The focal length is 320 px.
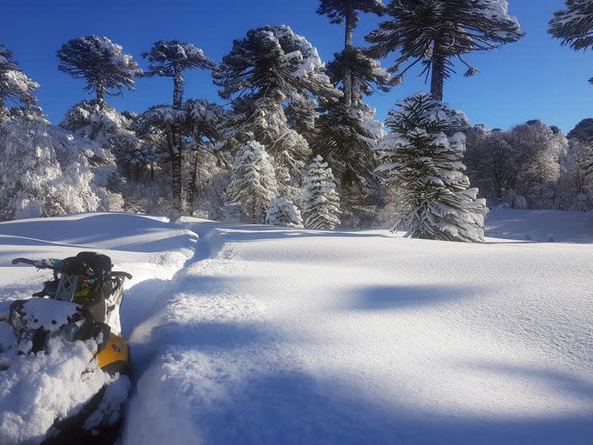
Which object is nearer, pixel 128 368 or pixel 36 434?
pixel 36 434

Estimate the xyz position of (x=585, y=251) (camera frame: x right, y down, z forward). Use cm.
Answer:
(373, 38, 435)

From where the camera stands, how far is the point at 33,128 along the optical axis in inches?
540

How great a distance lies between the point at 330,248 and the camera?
19.4 feet

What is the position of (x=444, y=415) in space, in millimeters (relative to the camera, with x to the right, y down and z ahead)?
(667, 867, 1493)

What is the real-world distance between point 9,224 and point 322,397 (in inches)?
449

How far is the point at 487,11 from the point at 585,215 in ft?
46.4

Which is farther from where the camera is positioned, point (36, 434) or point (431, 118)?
point (431, 118)

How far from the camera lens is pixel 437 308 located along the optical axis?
2807 millimetres

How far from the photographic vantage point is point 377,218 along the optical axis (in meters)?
19.0

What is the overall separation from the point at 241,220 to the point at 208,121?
259 inches

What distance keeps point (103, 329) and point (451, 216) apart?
8.37 metres

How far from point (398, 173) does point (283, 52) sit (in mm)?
12026

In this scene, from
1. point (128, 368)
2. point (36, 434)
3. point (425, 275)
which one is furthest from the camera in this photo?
point (425, 275)

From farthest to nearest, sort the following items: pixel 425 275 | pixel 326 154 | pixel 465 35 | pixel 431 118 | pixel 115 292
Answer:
pixel 326 154
pixel 465 35
pixel 431 118
pixel 425 275
pixel 115 292

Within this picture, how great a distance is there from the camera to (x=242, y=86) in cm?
1810

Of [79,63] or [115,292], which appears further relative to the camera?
[79,63]

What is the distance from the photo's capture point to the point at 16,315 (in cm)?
179

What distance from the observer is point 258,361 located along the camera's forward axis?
78.0 inches

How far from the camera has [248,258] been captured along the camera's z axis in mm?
5458

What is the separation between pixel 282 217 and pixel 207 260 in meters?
10.1

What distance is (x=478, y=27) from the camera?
11.4 metres

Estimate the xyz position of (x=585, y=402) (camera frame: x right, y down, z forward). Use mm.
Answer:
(1331, 832, 1556)
